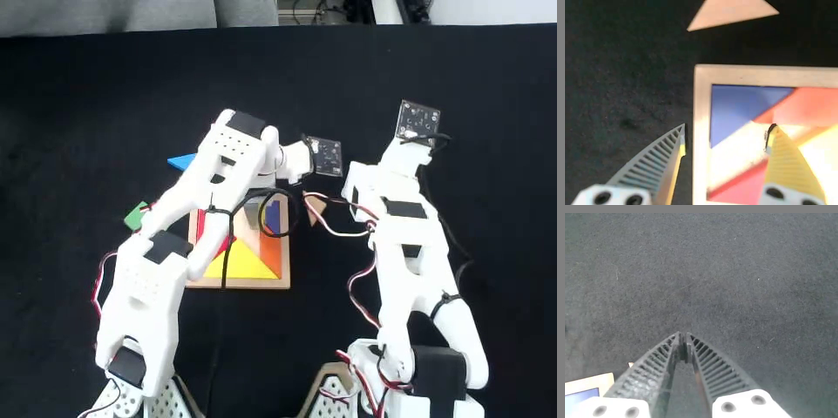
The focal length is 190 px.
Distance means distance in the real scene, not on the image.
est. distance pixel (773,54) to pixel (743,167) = 8.5 centimetres
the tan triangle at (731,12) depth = 10.1 centimetres
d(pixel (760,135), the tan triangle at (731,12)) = 8.2 centimetres
